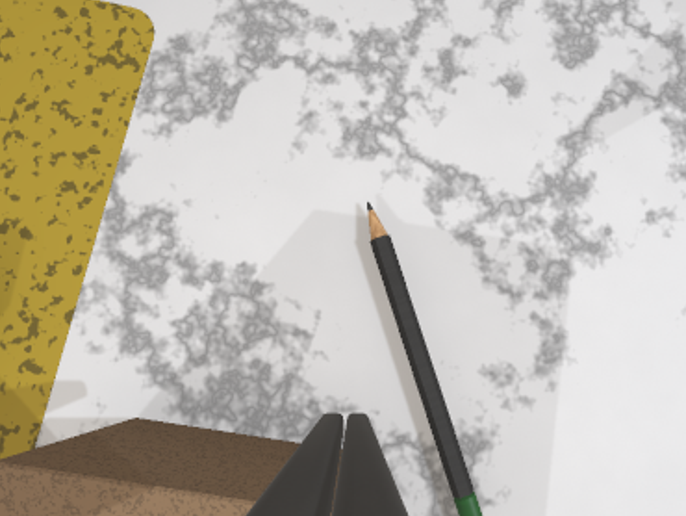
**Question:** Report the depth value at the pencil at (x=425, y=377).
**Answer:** 0.223 meters.

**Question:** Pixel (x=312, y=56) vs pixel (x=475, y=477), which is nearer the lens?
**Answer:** Pixel (x=475, y=477).

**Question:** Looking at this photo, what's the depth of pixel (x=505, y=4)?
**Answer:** 0.259 meters.

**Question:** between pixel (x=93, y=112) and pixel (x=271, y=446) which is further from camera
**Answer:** Pixel (x=93, y=112).

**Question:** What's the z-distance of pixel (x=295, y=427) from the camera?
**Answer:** 0.232 meters.

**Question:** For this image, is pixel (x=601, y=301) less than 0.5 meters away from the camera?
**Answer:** Yep.

